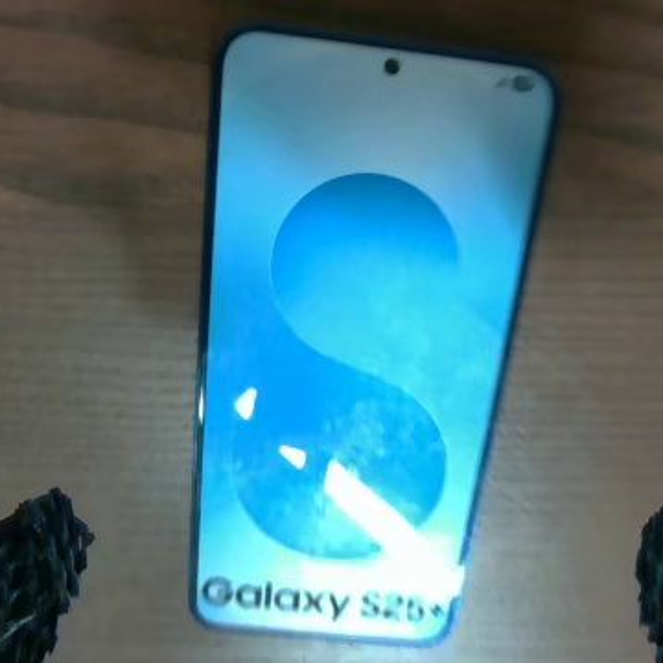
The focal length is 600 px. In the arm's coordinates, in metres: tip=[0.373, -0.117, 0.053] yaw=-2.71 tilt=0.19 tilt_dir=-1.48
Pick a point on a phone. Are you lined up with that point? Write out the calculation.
Phone: pixel (382, 139)
Where the gripper would land: (341, 409)
Gap right in the picture ≈ 0.008 m
Gap up in the picture ≈ 0.063 m
Picture right, in the arm's axes = (cos(yaw), sin(yaw)) = (cos(-2.71), sin(-2.71)) = (-0.908, -0.418)
Picture up, in the arm's axes = (-sin(yaw), cos(yaw)) = (0.418, -0.908)
Move = gap right · picture right + gap up · picture up = 0.008 · (-0.908, -0.418) + 0.063 · (0.418, -0.908) = (0.019, -0.061) m
Target = tip + move = (0.373, -0.117) + (0.019, -0.061) = (0.392, -0.178) m
Distance to move = √(0.019² + (-0.061)²) = 0.064 m
Lined up (within 0.02 m)? 0.064 ≥ 0.02, so no
